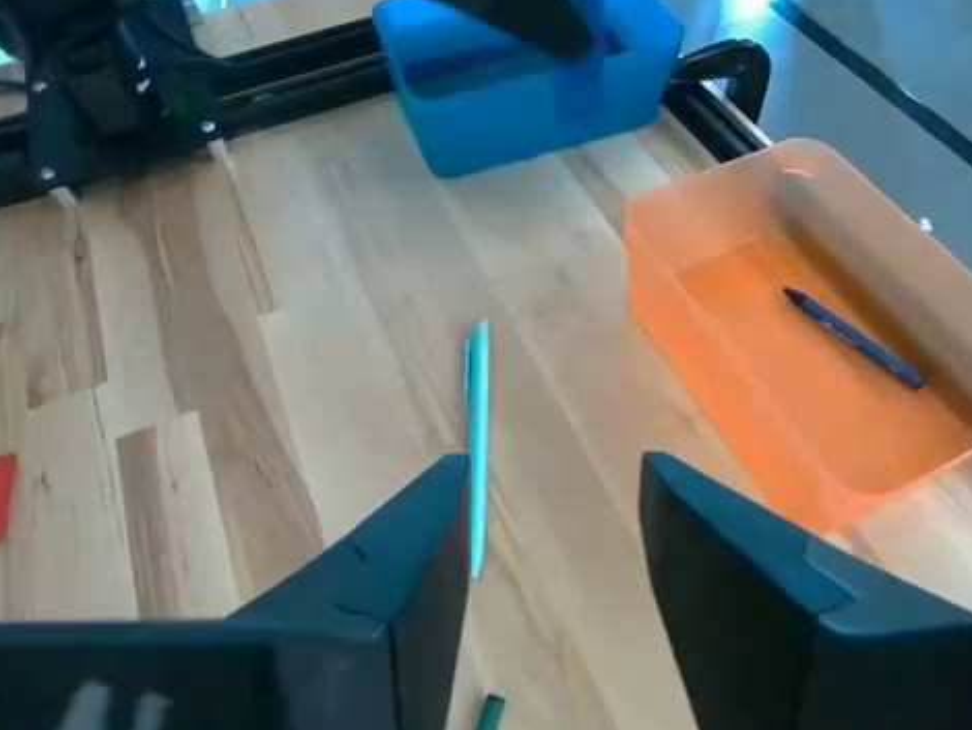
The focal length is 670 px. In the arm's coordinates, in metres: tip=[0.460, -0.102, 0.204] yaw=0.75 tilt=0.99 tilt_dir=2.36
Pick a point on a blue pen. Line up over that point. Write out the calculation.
Blue pen: at (851, 336)
Where the gripper would land: (553, 707)
Error right in the image ~ 0.171 m
Error up in the image ~ 0.182 m
Image right, in the arm's axes = (cos(yaw), sin(yaw)) = (cos(0.75), sin(0.75)) = (0.732, 0.682)
Image up, in the arm's axes = (-sin(yaw), cos(yaw)) = (-0.682, 0.732)
Move = error right * image right + error up * image up = 0.171 * (0.732, 0.682) + 0.182 * (-0.682, 0.732) = (0.001, 0.250) m
New position = tip + move = (0.460, -0.102) + (0.001, 0.250) = (0.461, 0.148) m
Length of the move = sqrt(0.001**2 + 0.250**2) = 0.250 m
Already lined up (within 0.02 m)? 0.250 >= 0.02, so no
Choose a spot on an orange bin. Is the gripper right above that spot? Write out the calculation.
Orange bin: at (840, 375)
Where the gripper would land: (553, 707)
Error right in the image ~ 0.161 m
Error up in the image ~ 0.161 m
Image right, in the arm's axes = (cos(yaw), sin(yaw)) = (cos(0.75), sin(0.75)) = (0.732, 0.682)
Image up, in the arm's axes = (-sin(yaw), cos(yaw)) = (-0.682, 0.732)
Move = error right * image right + error up * image up = 0.161 * (0.732, 0.682) + 0.161 * (-0.682, 0.732) = (0.008, 0.228) m
New position = tip + move = (0.460, -0.102) + (0.008, 0.228) = (0.468, 0.126) m
Length of the move = sqrt(0.008**2 + 0.228**2) = 0.228 m
Lined up (within 0.02 m)? 0.228 >= 0.02, so no
